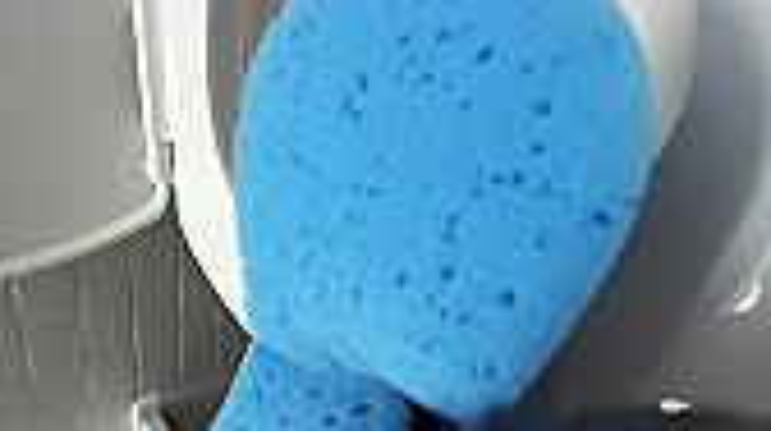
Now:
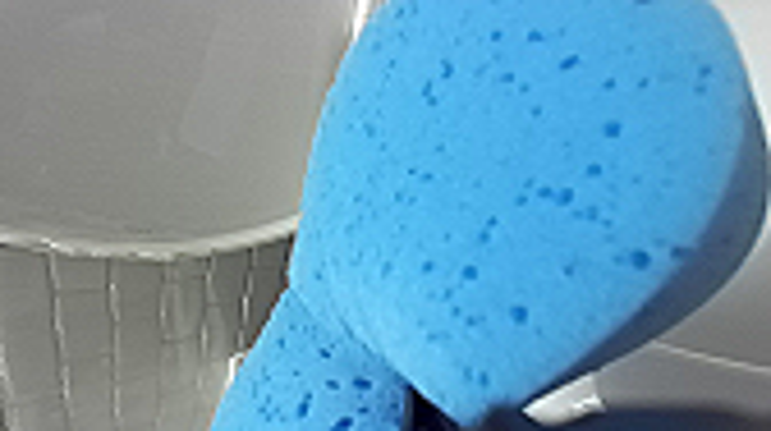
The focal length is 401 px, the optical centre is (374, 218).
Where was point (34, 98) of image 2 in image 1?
out of view
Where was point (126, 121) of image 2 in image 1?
out of view
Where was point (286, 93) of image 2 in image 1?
[69, 82]
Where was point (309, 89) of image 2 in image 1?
[99, 74]
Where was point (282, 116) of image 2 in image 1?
[70, 109]
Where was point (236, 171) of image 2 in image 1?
[21, 178]
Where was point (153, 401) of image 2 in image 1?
out of view
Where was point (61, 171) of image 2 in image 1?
out of view
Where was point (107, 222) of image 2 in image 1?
out of view
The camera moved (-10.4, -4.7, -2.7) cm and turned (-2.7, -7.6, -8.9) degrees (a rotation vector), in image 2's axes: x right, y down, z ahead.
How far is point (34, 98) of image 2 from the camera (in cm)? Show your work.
Match in image 1: out of view, so can't triangulate
Depth ≈ 31.6 cm
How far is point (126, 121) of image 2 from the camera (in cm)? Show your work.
Match in image 1: out of view, so can't triangulate
Depth ≈ 34.8 cm
